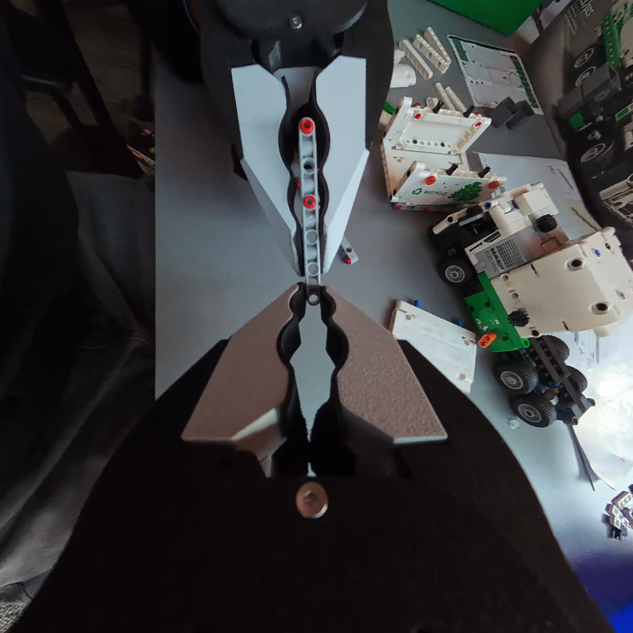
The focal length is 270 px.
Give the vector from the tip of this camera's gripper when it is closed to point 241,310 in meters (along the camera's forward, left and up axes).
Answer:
(0.044, 0.055, -0.011)

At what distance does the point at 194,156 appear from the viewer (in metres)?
0.211

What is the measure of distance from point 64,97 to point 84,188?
681 mm

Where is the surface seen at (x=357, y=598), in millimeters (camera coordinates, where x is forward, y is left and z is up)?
(39, -6, -41)

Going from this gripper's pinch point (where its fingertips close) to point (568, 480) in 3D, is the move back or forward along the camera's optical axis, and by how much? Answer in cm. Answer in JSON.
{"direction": "forward", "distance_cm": 10.0}

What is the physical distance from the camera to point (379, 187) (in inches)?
10.43

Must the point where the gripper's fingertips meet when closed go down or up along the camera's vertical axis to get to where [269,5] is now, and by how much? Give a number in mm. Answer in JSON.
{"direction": "up", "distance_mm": 125}

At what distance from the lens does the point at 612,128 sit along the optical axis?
337mm

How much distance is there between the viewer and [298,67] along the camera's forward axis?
0.141 m

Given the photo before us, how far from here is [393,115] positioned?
239 mm

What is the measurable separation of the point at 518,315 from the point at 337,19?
0.694 feet

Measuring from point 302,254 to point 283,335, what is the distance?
2.39 inches

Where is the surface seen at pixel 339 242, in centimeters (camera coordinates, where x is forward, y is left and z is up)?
(14.3, -1.2, 4.0)

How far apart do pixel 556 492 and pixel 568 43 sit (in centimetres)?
56.3

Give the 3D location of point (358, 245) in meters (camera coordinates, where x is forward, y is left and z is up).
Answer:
(0.242, -0.038, 0.065)

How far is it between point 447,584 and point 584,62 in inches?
23.30

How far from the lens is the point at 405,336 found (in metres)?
0.226

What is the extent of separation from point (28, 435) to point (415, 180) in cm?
38.2

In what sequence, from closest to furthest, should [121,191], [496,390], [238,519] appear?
[238,519], [496,390], [121,191]

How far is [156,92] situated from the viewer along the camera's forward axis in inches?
8.39

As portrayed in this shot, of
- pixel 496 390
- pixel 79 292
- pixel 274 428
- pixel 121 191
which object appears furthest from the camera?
pixel 121 191

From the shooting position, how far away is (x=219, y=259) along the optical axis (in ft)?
0.655

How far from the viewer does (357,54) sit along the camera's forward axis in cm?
12.6

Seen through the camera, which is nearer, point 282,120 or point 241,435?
point 241,435

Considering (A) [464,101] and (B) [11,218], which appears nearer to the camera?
(B) [11,218]

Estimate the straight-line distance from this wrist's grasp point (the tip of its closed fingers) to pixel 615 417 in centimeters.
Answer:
37.7

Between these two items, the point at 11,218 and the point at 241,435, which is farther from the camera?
the point at 11,218
